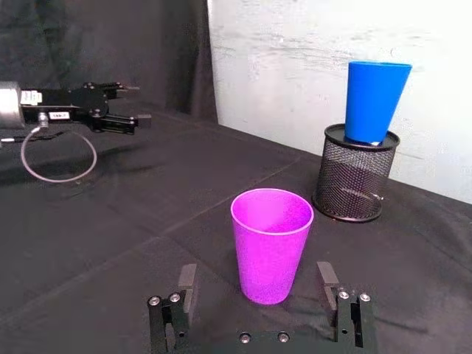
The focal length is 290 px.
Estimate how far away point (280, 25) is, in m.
0.809
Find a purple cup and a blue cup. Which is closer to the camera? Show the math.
Purple cup: at (273, 219), depth: about 26.2 cm
Blue cup: at (376, 84), depth: about 29.1 cm
Compare the depths: 26.2 < 29.1
Answer: purple cup
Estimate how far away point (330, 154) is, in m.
0.339
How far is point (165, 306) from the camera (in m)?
0.136
